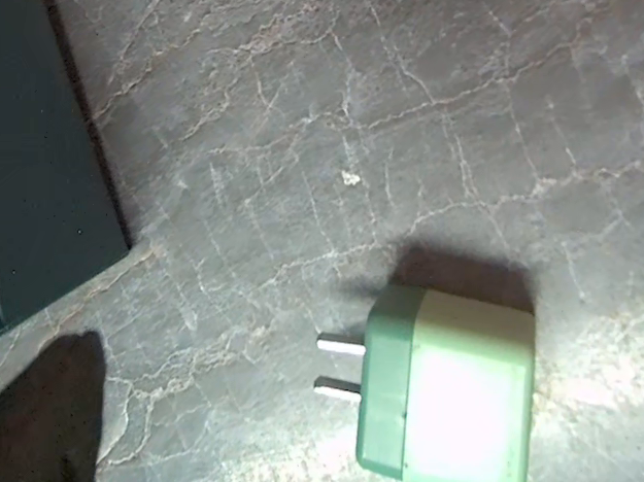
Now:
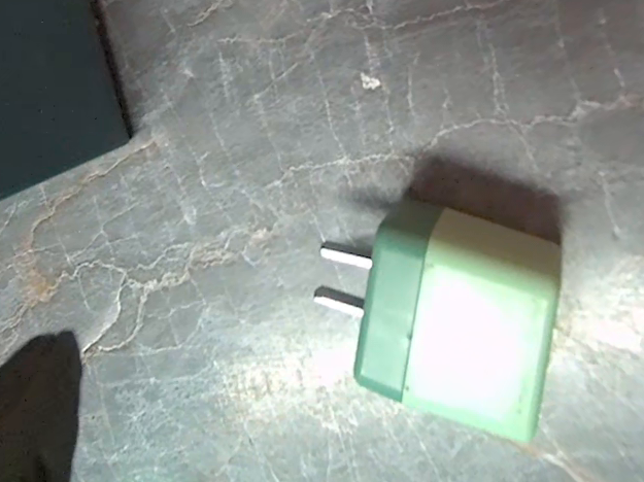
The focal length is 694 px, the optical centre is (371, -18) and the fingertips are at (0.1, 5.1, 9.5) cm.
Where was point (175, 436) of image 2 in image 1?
out of view
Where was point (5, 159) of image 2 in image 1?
[15, 275]
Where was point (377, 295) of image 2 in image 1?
[372, 379]
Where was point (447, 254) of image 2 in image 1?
[432, 333]
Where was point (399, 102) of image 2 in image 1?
[378, 195]
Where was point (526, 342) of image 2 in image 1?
[509, 408]
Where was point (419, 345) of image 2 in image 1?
[414, 422]
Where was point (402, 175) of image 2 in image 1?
[386, 262]
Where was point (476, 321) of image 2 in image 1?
[463, 393]
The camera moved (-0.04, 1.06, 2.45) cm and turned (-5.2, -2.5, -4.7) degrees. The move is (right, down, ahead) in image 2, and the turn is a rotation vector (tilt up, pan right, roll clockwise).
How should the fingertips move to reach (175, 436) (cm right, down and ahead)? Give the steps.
In image 1: out of view, so can't triangulate
Estimated depth ≈ 21.9 cm
Right of the camera ≈ -6.2 cm
Down from the camera ≈ 13.4 cm
From the fingertips = (right, down, depth) - fingertips = (-6.2, 13.4, 21.9) - (0.1, 5.1, 9.5) = (-6.3, 8.3, 12.4) cm
Between the fingers? no
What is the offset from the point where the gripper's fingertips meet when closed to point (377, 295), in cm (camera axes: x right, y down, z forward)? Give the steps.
In image 1: (372, 379)
Lens distortion: small
Corrected for the turn = (372, 379) rotated by (5.2, 2.5, 4.7) degrees = (373, 299)
Parallax in x = 373 - 377 = -4 px, too small to triangulate
Estimated depth ≈ 17.2 cm
Right of the camera ≈ 0.1 cm
Down from the camera ≈ 7.2 cm
From the fingertips = (right, down, depth) - fingertips = (0.1, 7.2, 17.2) - (0.1, 5.1, 9.5) = (0.0, 2.1, 7.7) cm
Between the fingers? no
